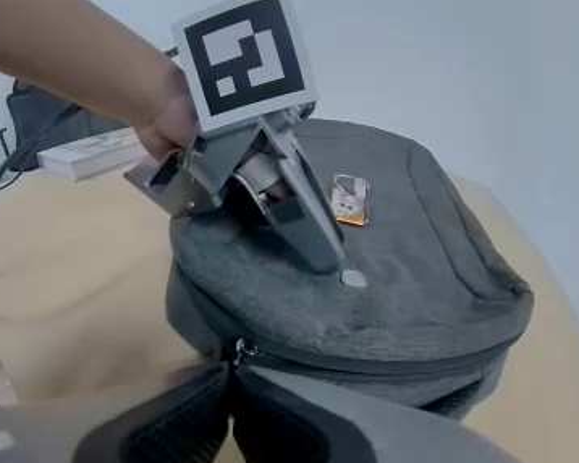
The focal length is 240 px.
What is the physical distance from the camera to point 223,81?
0.113 meters

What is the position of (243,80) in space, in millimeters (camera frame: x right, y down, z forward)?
(-20, -78, 114)

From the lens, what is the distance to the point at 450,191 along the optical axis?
0.319 m

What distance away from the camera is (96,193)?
28.6 cm

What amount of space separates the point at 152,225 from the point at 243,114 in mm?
193

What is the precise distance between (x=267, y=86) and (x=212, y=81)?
0.029 metres

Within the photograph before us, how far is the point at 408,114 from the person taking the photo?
2.486 ft

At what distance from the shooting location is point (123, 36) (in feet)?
0.362

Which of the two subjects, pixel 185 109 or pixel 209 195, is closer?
pixel 185 109

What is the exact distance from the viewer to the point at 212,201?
0.176 meters

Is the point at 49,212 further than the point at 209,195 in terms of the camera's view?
Yes

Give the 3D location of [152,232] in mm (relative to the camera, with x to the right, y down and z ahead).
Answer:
(-150, -1, 242)

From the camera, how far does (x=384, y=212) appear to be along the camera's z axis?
27.9cm

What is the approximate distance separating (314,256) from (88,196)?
0.326m

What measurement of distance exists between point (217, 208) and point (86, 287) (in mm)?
144

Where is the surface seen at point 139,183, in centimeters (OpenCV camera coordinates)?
(-11.6, -4.0, 16.8)

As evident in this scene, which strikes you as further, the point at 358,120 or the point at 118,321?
the point at 358,120

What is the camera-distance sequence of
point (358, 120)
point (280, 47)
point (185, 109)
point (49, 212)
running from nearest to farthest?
point (280, 47), point (185, 109), point (49, 212), point (358, 120)

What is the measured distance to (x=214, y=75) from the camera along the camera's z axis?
112 millimetres

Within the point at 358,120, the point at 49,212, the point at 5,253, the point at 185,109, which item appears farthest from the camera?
the point at 358,120

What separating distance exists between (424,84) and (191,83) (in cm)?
84.7

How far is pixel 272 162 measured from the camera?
148 mm

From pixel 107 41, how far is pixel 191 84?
0.071 metres
